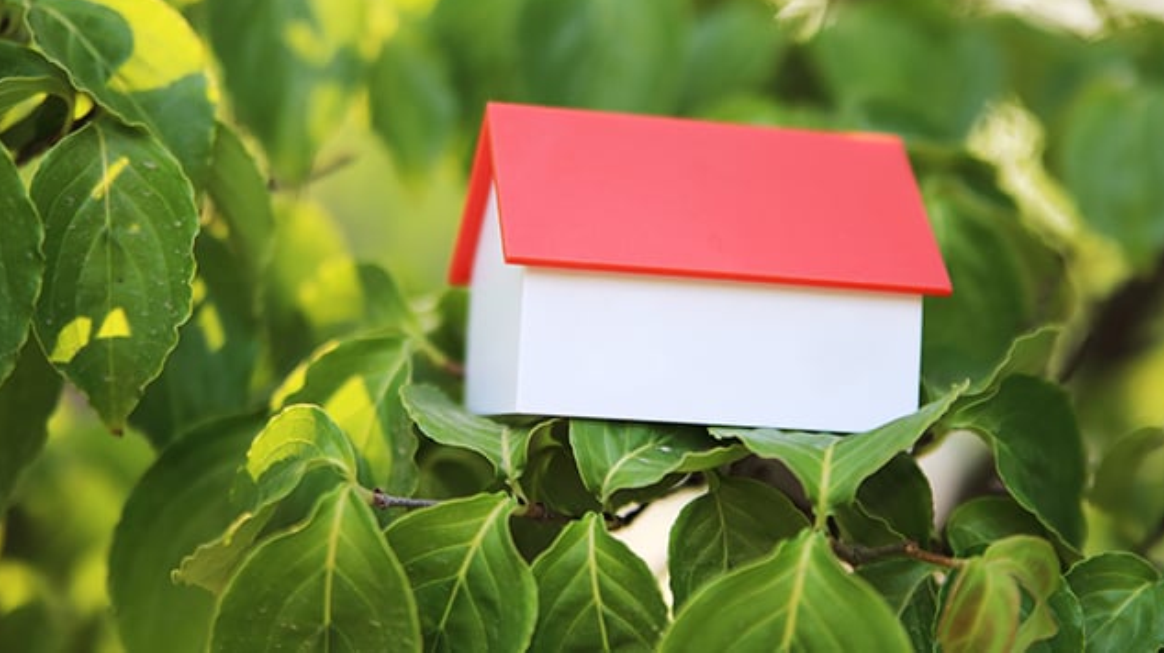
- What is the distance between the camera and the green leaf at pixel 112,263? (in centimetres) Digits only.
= 42.3
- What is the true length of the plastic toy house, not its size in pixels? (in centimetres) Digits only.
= 10.3
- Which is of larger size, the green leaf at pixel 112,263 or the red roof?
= red roof
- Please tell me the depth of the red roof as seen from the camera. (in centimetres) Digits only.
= 44.8
